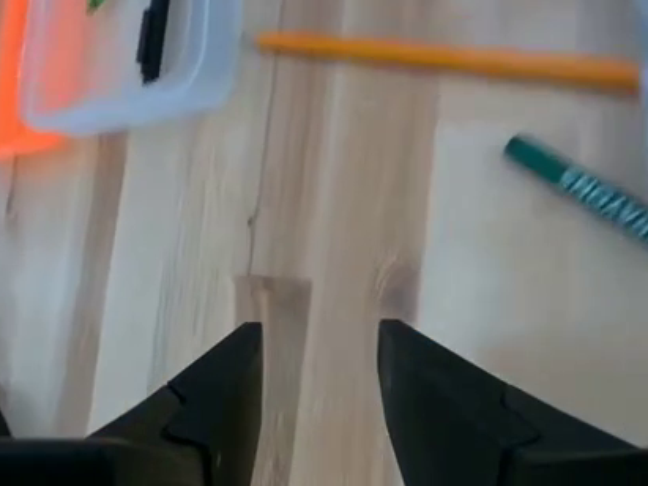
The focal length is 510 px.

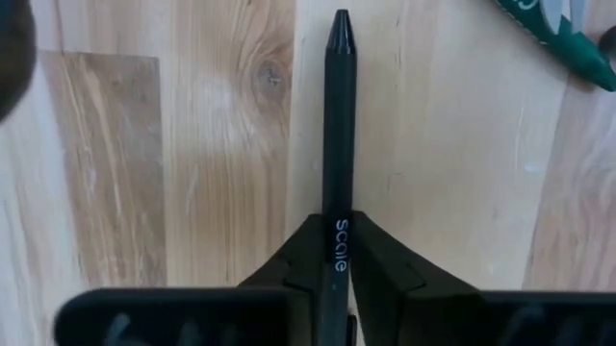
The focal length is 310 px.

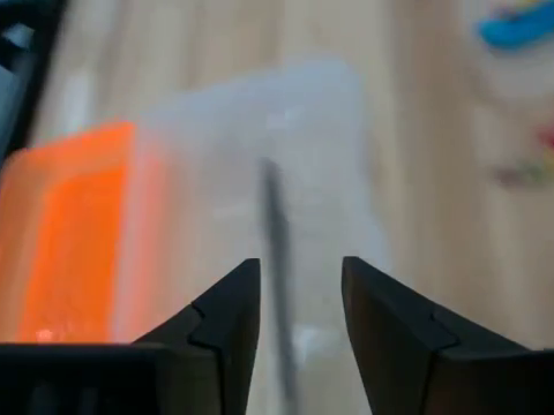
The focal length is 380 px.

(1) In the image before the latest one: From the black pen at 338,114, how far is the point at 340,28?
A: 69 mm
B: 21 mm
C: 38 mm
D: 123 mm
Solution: B
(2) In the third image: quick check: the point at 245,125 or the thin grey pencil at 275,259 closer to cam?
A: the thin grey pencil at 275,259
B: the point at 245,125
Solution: A
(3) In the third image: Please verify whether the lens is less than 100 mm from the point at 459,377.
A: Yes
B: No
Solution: A
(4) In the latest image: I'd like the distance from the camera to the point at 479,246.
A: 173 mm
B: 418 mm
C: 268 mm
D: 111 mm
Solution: A
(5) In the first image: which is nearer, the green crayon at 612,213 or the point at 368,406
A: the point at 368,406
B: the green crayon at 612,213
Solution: B
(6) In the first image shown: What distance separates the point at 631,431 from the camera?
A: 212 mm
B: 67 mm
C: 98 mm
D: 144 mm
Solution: D
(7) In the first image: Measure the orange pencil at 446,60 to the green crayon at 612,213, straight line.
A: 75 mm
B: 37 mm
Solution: A
